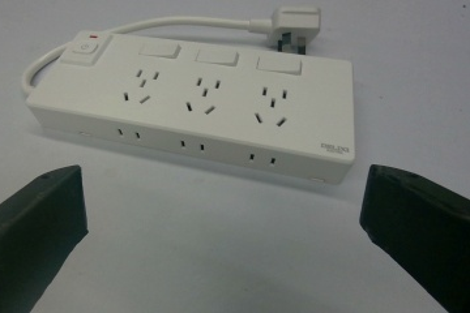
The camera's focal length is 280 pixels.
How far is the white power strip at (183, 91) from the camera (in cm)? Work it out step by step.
Physical span ≈ 21.0 cm
Edge pixels: (52, 66), (352, 125)
Span in pixels = √((352 - 52)² + (125 - 66)²) = 306 px
Distance = focal length × physical span / span in pixels = 280 × 21.0 / 306 = 19.2 cm
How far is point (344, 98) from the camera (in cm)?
17.9
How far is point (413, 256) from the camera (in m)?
0.073
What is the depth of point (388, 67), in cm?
22.7
